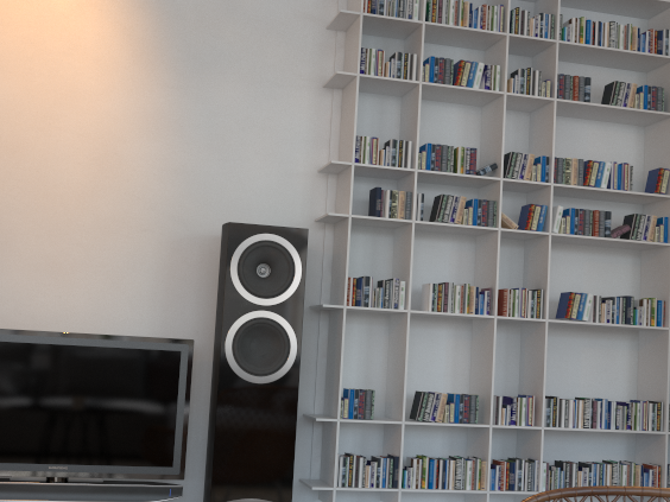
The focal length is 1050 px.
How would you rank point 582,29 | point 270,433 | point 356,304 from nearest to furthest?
point 270,433, point 356,304, point 582,29

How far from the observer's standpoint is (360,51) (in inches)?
150

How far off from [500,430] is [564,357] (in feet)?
1.29

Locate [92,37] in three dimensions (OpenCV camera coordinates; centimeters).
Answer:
(-87, -77, 382)

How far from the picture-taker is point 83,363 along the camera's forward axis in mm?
3533

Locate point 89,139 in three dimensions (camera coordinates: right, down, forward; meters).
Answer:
(-0.88, -0.40, 3.79)

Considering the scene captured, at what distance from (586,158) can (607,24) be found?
0.54 meters

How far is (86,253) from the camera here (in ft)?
12.3

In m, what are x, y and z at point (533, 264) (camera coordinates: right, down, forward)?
(0.77, 0.05, 4.04)

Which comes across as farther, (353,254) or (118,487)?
(353,254)

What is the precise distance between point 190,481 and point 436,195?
1.42 metres

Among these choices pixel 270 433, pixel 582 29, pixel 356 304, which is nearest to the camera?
pixel 270 433

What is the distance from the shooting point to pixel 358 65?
150 inches

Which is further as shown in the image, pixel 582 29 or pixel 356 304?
pixel 582 29

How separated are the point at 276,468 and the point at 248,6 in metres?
1.71

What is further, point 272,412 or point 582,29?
point 582,29

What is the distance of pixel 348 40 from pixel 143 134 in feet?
2.78

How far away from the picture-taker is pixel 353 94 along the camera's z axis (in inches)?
151

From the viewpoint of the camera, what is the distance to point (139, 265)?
3.79 meters

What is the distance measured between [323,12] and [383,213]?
2.75 ft

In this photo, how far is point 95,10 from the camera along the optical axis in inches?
151

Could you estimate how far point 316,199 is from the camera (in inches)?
156

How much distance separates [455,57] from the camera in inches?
163
